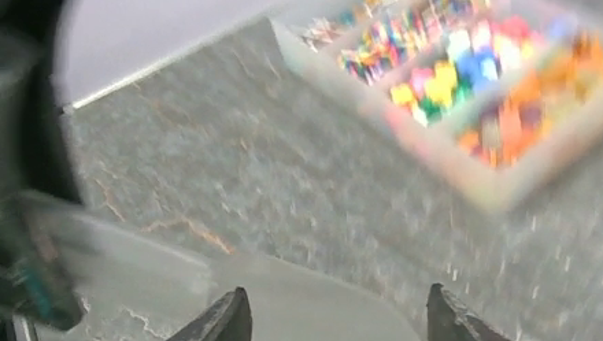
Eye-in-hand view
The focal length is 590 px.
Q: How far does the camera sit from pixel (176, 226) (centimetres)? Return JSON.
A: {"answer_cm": 50.3}
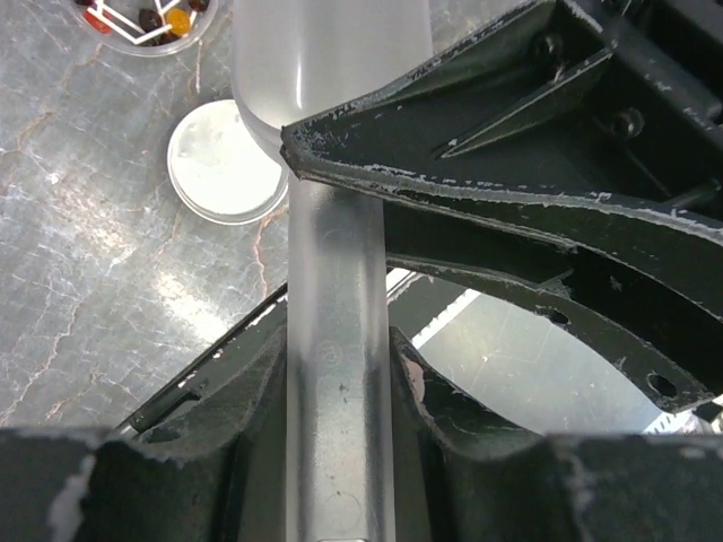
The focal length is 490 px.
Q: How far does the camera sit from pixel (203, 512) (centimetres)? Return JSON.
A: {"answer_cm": 5.3}
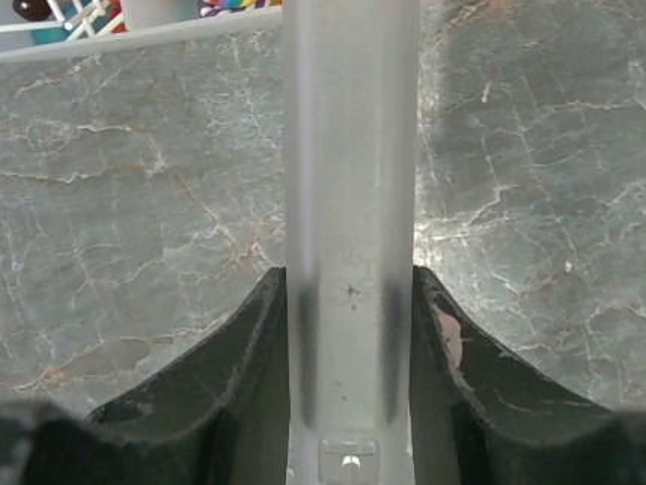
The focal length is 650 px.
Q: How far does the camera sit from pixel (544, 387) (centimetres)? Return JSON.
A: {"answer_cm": 8.2}
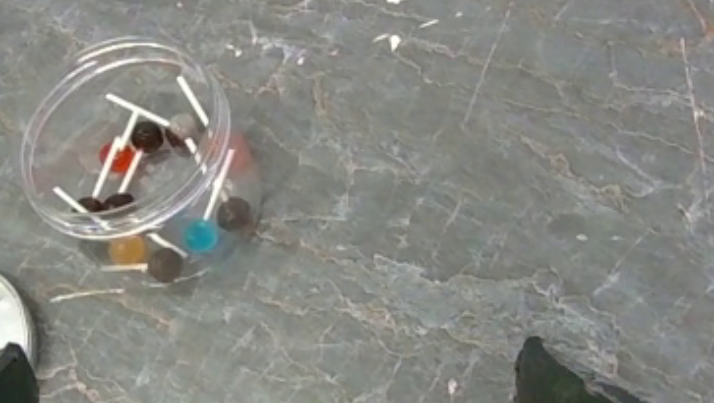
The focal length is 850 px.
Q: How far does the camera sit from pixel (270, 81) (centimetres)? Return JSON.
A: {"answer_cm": 38.5}
